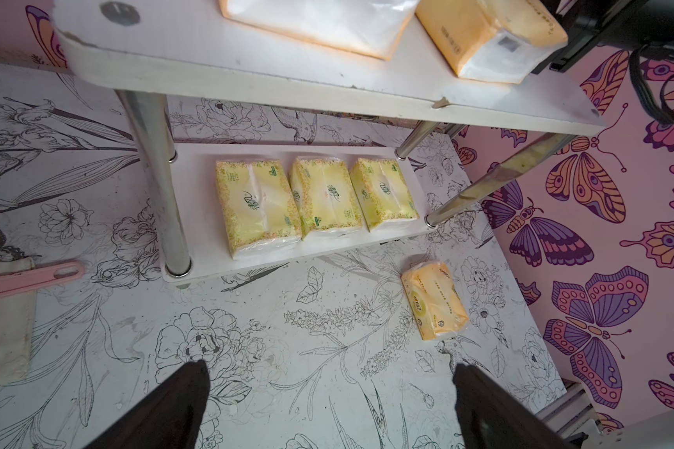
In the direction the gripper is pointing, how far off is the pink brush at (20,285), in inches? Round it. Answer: Looks like 7 inches.
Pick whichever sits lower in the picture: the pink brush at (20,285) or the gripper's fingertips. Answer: The gripper's fingertips are lower in the picture.
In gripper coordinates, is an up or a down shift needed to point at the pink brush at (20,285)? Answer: For pointing at the pink brush at (20,285), the required vertical shift in gripper coordinates is down.
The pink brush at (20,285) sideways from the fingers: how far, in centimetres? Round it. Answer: For the pink brush at (20,285): 36 centimetres to the left.
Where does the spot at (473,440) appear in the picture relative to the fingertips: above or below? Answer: The spot at (473,440) appears below the fingertips in the picture.
